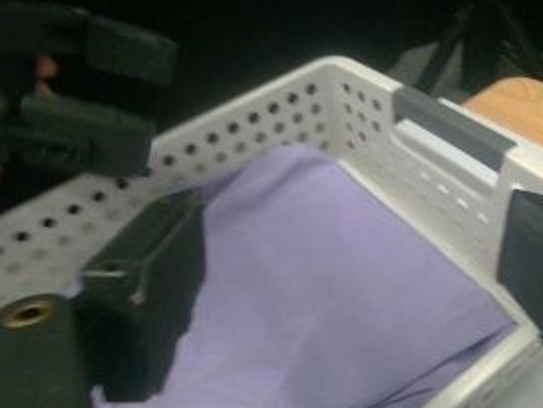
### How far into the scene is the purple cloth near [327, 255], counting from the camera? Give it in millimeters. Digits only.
252

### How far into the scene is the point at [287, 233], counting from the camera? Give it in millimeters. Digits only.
267

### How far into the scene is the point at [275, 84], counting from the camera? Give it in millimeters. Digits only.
279

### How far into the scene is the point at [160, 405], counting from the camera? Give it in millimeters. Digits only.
206

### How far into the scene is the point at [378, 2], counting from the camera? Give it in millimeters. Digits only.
1147

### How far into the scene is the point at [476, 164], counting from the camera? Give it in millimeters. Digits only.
255

